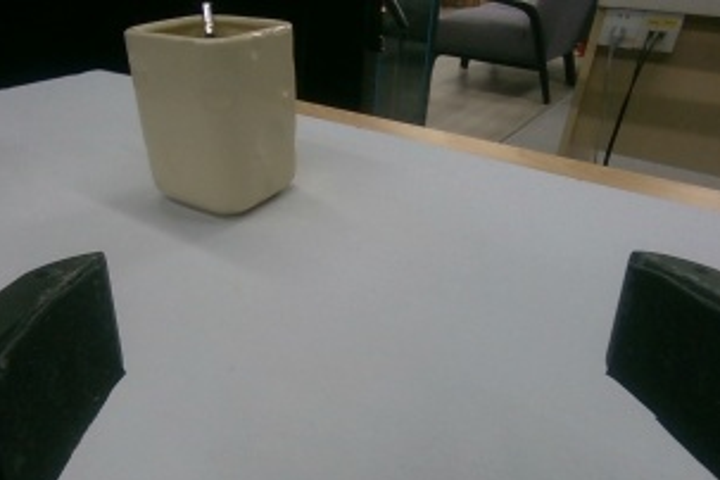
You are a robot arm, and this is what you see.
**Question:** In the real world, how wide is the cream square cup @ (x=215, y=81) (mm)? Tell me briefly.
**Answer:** It measures about 95 millimeters.

